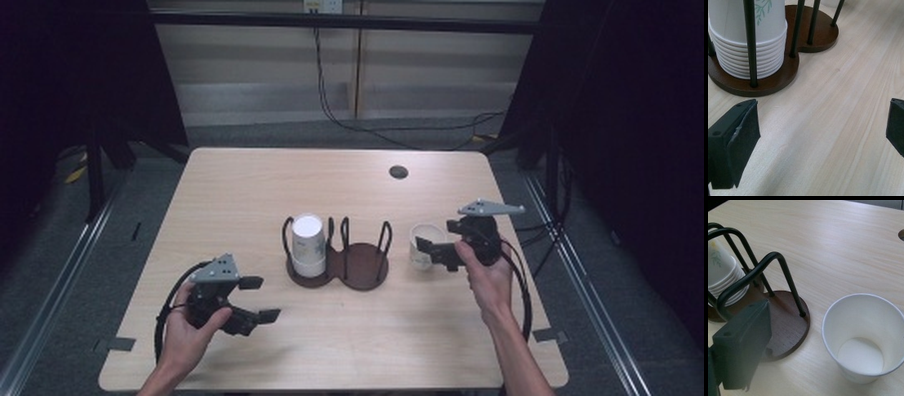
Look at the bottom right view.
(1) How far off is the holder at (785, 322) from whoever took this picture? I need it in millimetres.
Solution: 242 mm
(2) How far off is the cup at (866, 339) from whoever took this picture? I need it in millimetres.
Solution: 216 mm
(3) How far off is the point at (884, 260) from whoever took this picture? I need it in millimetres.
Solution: 290 mm
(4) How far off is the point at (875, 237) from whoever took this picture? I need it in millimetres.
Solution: 332 mm
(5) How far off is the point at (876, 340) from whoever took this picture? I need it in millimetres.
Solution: 205 mm
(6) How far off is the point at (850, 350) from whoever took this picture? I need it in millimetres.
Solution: 211 mm
